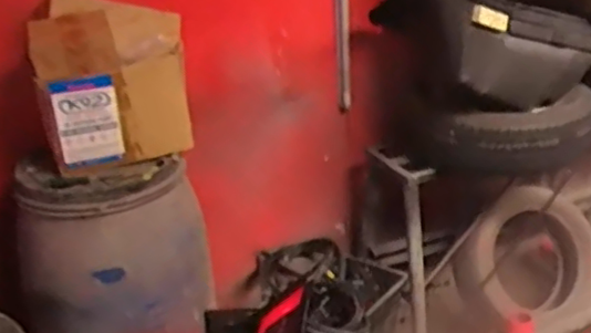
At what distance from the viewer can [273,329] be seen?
6.038 feet

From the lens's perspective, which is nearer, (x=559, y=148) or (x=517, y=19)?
(x=517, y=19)

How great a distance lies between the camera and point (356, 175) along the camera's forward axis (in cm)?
229.3

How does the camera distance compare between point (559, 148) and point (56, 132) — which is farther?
point (559, 148)

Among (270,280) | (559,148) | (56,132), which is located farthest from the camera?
(270,280)

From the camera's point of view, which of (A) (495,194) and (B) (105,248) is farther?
(A) (495,194)

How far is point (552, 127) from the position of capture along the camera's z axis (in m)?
1.95

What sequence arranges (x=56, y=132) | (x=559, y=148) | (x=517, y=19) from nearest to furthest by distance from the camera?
(x=56, y=132), (x=517, y=19), (x=559, y=148)

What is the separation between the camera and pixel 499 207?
7.940ft

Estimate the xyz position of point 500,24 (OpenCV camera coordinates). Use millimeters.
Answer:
(542, -374, 1831)

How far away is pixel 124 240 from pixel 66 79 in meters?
0.39

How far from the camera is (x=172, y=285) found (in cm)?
172.1

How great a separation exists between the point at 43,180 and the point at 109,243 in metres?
0.22

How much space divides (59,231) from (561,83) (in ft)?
4.54

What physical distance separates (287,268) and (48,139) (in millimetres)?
912

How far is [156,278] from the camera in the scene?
1695mm

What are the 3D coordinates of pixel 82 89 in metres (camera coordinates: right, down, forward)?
(-0.485, -0.176, 1.620)

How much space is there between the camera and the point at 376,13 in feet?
6.44

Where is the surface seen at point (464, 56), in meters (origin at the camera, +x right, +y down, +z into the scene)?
(0.454, -0.295, 1.869)

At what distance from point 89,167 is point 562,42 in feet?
4.26

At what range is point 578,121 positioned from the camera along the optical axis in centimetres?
197.4

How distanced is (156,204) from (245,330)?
0.44 meters

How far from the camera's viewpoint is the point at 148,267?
1689mm
